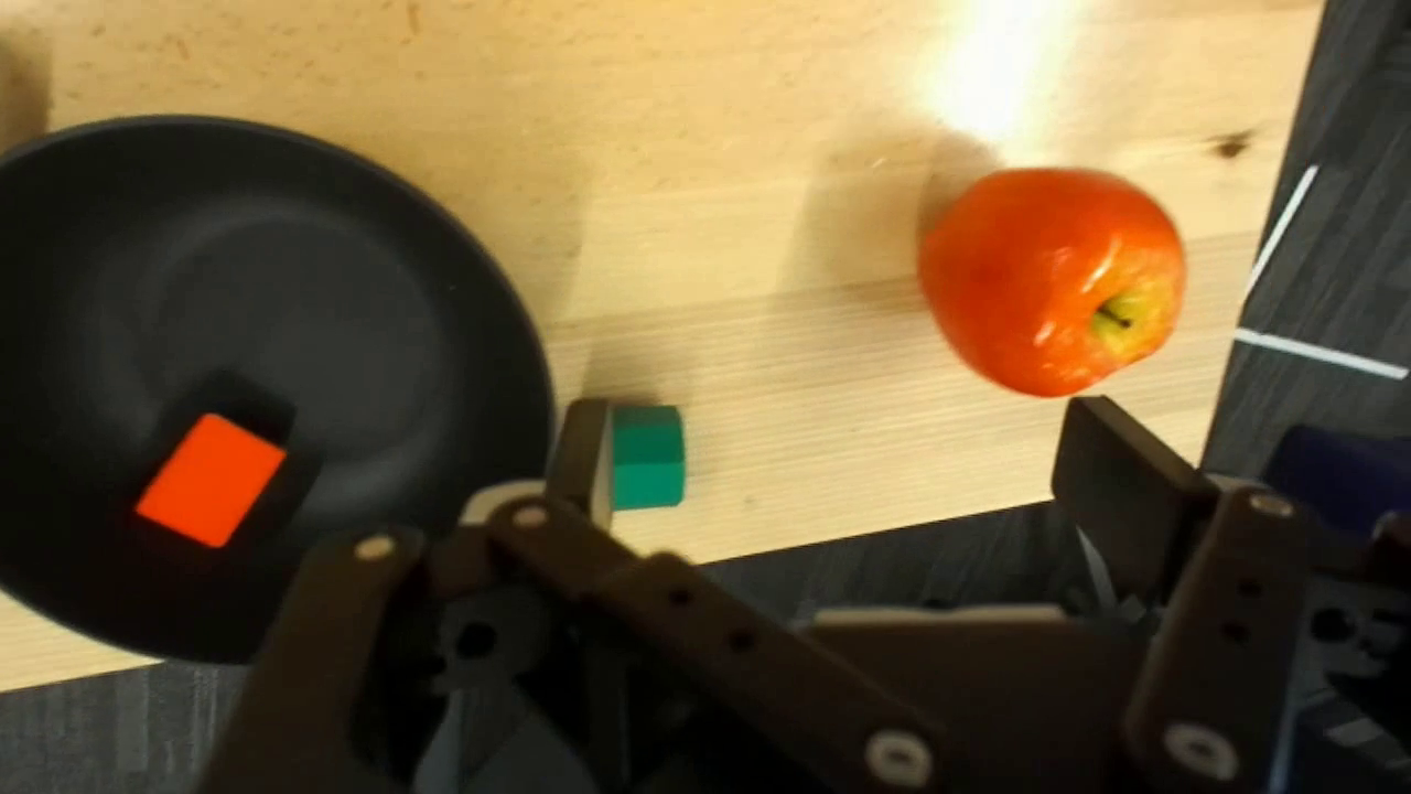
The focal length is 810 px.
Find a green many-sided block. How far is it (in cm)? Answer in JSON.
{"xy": [648, 437], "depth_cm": 29.8}
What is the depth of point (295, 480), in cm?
29.4
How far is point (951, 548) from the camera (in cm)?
161.4
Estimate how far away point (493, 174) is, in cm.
27.4
